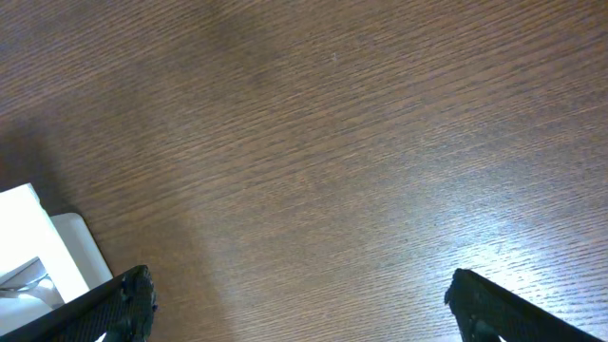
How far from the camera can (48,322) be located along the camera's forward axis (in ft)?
0.198

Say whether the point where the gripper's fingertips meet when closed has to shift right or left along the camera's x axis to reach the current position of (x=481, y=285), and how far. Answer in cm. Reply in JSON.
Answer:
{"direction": "right", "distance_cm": 4.7}

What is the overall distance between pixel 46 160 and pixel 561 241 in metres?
0.364

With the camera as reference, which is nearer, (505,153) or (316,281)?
(505,153)

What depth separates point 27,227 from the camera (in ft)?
0.569

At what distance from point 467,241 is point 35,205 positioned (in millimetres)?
266

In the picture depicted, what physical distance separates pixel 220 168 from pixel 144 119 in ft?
0.203

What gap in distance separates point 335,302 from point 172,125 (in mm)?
171

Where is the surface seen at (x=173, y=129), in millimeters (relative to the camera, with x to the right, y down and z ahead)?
(-87, -27, 210)

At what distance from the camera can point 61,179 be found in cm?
22.5

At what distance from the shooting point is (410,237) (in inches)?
8.31

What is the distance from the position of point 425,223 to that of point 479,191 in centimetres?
4.0

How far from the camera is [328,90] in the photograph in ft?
0.643

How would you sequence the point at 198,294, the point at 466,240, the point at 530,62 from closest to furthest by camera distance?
the point at 530,62 → the point at 466,240 → the point at 198,294

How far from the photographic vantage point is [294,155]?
206mm

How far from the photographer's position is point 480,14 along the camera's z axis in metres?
0.179

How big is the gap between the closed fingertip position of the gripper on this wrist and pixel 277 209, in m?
0.122

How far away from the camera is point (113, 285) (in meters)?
0.077

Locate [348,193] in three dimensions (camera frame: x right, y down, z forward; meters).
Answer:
(0.032, 0.016, 0.208)

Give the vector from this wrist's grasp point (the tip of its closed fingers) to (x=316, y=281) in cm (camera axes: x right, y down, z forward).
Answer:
(1.2, 4.7, 12.9)

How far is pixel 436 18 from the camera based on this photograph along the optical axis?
0.597 ft

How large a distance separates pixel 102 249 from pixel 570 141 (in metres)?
0.332

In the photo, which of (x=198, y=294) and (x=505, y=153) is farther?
(x=198, y=294)

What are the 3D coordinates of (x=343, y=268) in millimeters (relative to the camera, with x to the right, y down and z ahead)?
(30, 70, 220)

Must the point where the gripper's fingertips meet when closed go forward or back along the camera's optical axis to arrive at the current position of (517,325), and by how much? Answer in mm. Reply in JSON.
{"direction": "back", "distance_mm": 28}

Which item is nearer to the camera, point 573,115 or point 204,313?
point 573,115

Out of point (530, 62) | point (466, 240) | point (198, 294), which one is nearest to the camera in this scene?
point (530, 62)
